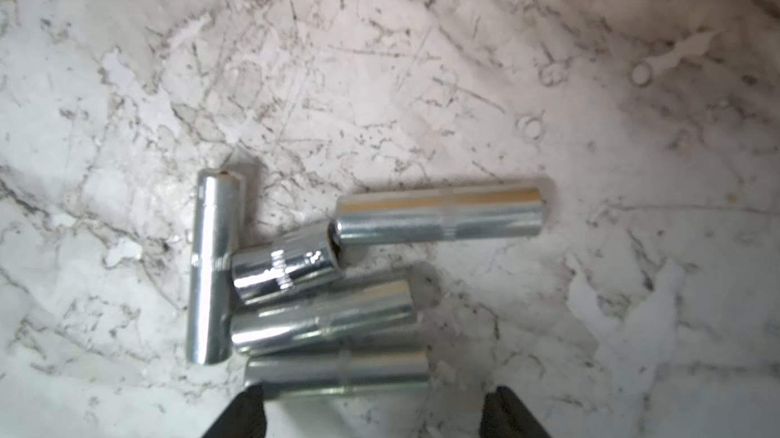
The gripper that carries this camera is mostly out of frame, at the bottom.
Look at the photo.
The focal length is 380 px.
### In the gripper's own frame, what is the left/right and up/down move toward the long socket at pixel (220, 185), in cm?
3.9 cm to the left / 4.9 cm up

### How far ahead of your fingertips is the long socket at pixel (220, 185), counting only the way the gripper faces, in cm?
2.2 cm

